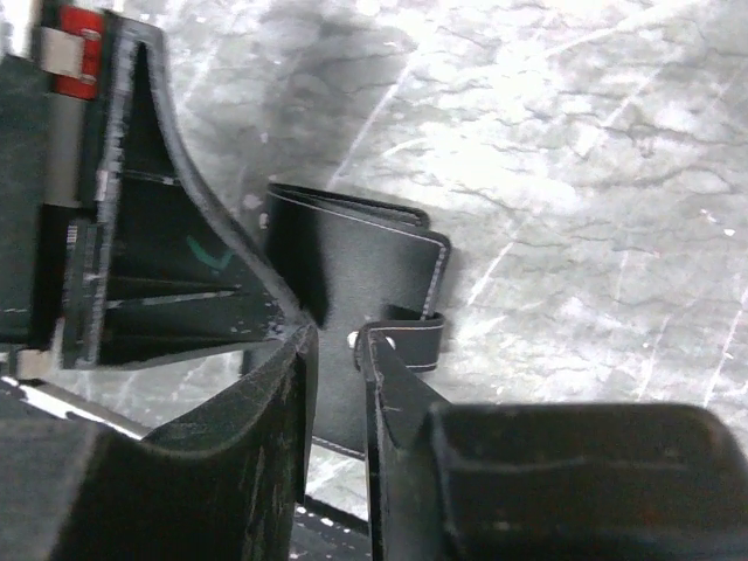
From the fingertips, the distance to the black bifold card holder near [354, 250] comes to 6.2 cm.
